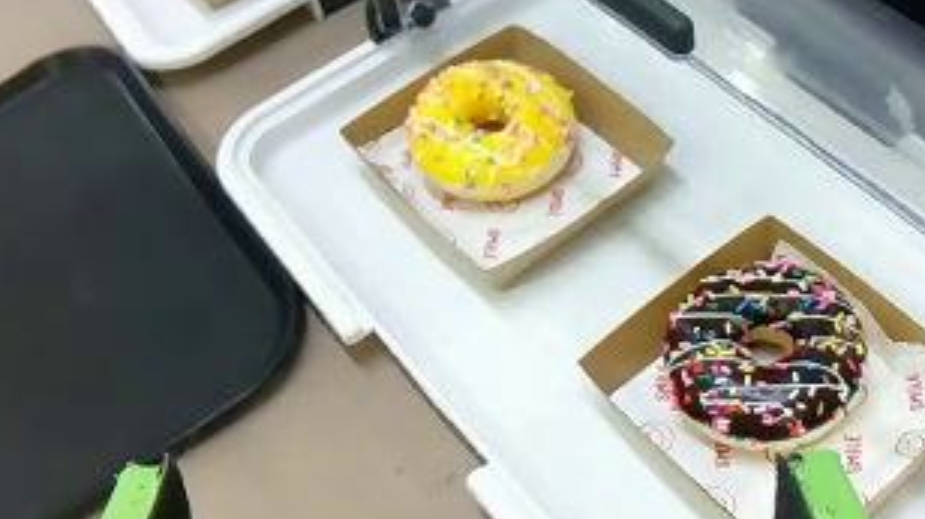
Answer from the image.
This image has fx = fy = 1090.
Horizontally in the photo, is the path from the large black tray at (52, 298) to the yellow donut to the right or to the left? right
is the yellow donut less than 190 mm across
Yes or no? yes
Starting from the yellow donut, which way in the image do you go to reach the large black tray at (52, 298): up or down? down
